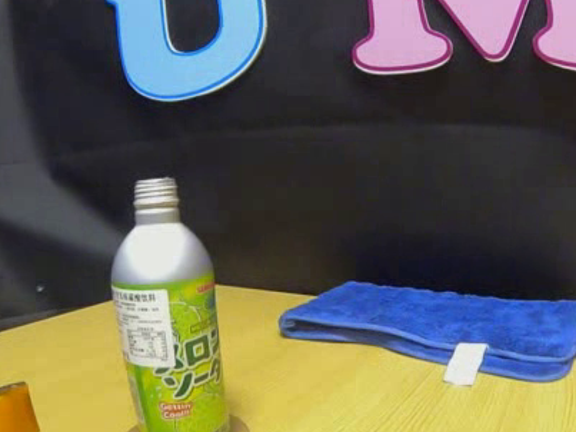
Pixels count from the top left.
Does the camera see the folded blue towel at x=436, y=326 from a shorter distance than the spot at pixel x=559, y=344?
Nope
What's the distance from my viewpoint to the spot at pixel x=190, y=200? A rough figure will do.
0.79 m
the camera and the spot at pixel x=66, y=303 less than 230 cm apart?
Yep
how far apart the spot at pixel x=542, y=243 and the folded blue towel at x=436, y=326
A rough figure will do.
0.18 m
